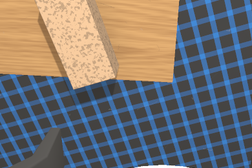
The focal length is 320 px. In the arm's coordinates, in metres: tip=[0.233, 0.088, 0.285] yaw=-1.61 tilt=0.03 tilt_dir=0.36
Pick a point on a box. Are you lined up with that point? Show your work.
Box: at (77, 31)
Where the gripper would land: (156, 19)
Offset right in the image ≈ -0.095 m
Offset up in the image ≈ -0.006 m
Image right, in the arm's axes = (cos(yaw), sin(yaw)) = (cos(-1.61), sin(-1.61)) = (-0.039, -0.999)
Image up, in the arm's axes = (-sin(yaw), cos(yaw)) = (0.999, -0.039)
Move = offset right · image right + offset up · image up = -0.095 · (-0.039, -0.999) + (-0.006) · (0.999, -0.039) = (-0.002, 0.095) m
New position = tip + move = (0.233, 0.088) + (-0.002, 0.095) = (0.231, 0.183) m
Length of the move = √((-0.002)² + 0.095²) = 0.095 m
Lined up (within 0.02 m)? 0.095 ≥ 0.02, so no
